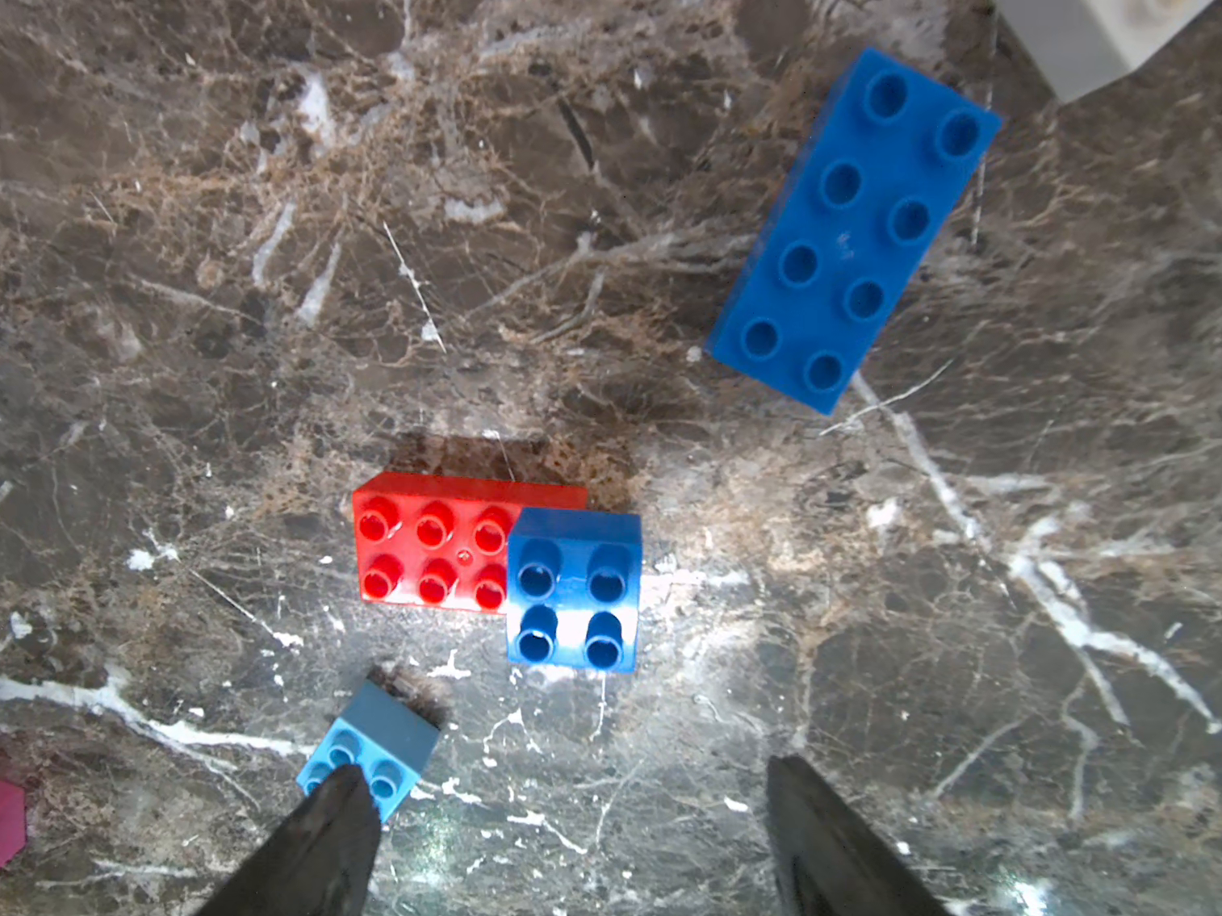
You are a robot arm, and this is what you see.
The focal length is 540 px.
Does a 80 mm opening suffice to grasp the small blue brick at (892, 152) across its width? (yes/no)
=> yes
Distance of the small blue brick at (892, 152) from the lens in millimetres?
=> 114
